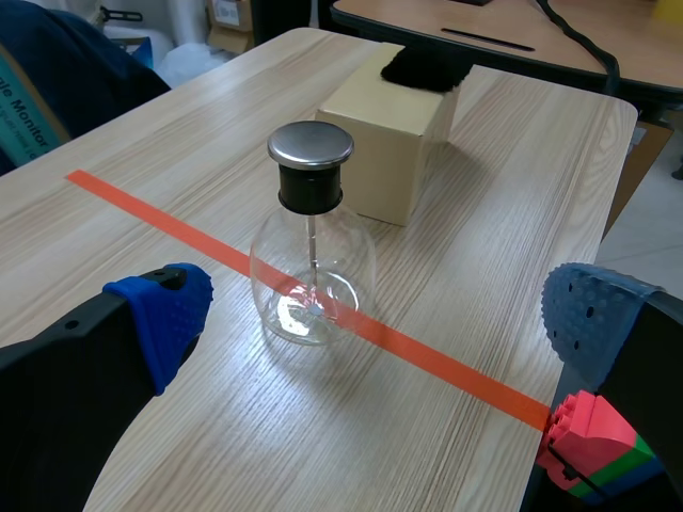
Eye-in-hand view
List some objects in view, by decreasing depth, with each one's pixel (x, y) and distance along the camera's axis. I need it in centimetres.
white plastic bag: [184, 63], 195.9 cm
cardboard box: [648, 141], 73.9 cm
dark blue bag: [61, 78], 53.1 cm
black fuzzy object: [430, 68], 40.3 cm
beige box: [397, 131], 34.5 cm
orange tape strip: [517, 404], 29.4 cm
clear glass bottle: [313, 260], 27.6 cm
colorful toy block: [588, 450], 25.1 cm

